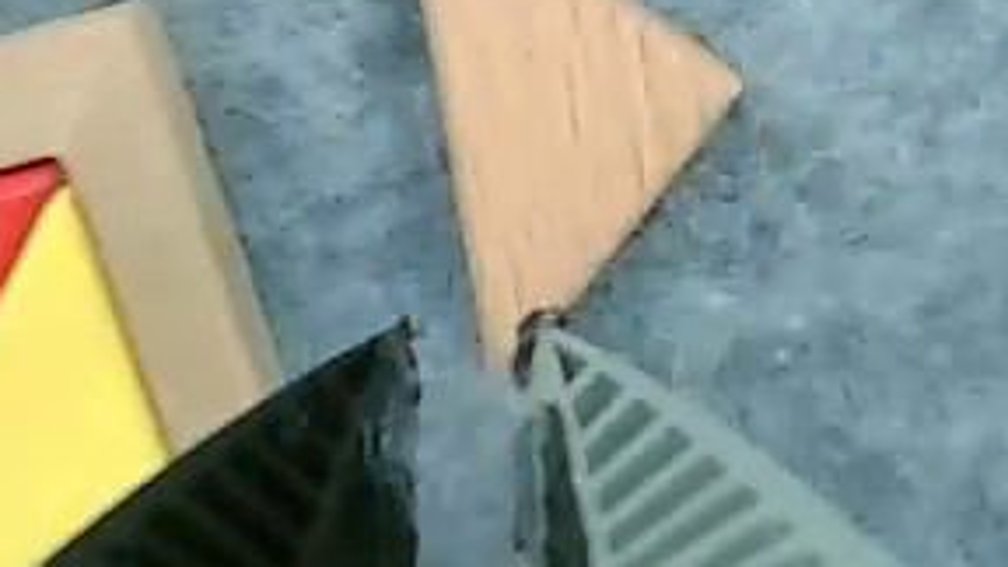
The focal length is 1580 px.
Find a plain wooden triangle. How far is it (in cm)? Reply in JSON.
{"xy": [561, 82], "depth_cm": 12.9}
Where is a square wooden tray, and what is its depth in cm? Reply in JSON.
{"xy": [145, 180], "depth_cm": 13.3}
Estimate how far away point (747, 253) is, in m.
0.142
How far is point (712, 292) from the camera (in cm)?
14.3
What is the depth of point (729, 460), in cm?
10.9
